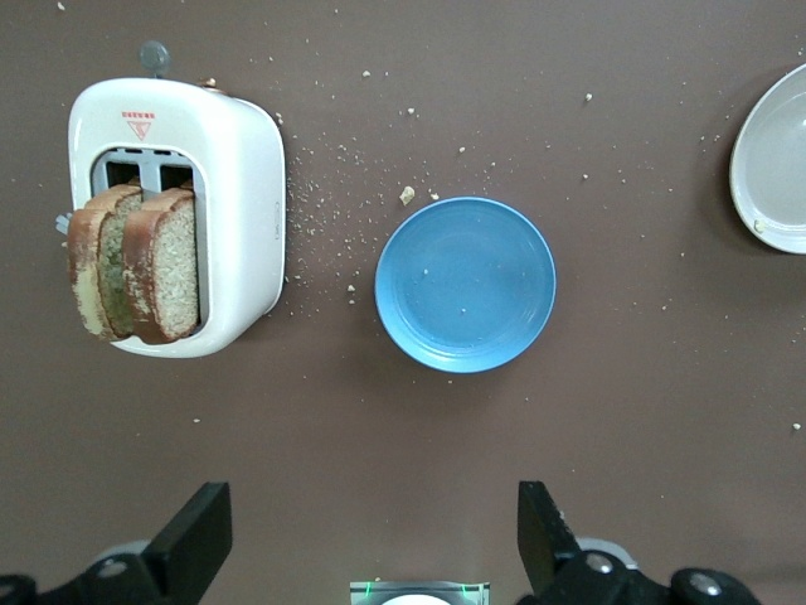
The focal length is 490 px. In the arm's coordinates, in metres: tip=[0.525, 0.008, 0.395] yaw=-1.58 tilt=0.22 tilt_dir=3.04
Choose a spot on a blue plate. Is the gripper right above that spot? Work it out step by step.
Blue plate: pixel (466, 280)
Where the gripper would land: (404, 257)
Gap right in the image ~ 0.069 m
Gap up in the image ~ -0.029 m
Image right, in the arm's axes = (cos(yaw), sin(yaw)) = (cos(-1.58), sin(-1.58)) = (-0.009, -1.000)
Image up, in the arm's axes = (-sin(yaw), cos(yaw)) = (1.000, -0.009)
Move = gap right * image right + gap up * image up = 0.069 * (-0.009, -1.000) + (-0.029) * (1.000, -0.009) = (-0.030, -0.069) m
New position = tip + move = (0.525, 0.008) + (-0.030, -0.069) = (0.495, -0.061) m
Length of the move = sqrt((-0.030)**2 + (-0.069)**2) = 0.075 m
Lined up (within 0.02 m)? 0.075 >= 0.02, so no
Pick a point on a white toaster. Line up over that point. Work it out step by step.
White toaster: pixel (166, 132)
Where the gripper would land: (404, 257)
Gap right in the image ~ -0.171 m
Gap up in the image ~ 0.127 m
Image right, in the arm's axes = (cos(yaw), sin(yaw)) = (cos(-1.58), sin(-1.58)) = (-0.009, -1.000)
Image up, in the arm's axes = (-sin(yaw), cos(yaw)) = (1.000, -0.009)
Move = gap right * image right + gap up * image up = -0.171 * (-0.009, -1.000) + 0.127 * (1.000, -0.009) = (0.129, 0.170) m
New position = tip + move = (0.525, 0.008) + (0.129, 0.170) = (0.654, 0.178) m
Length of the move = sqrt(0.129**2 + 0.170**2) = 0.213 m
Lined up before the move (within 0.02 m)? 0.213 >= 0.02, so no
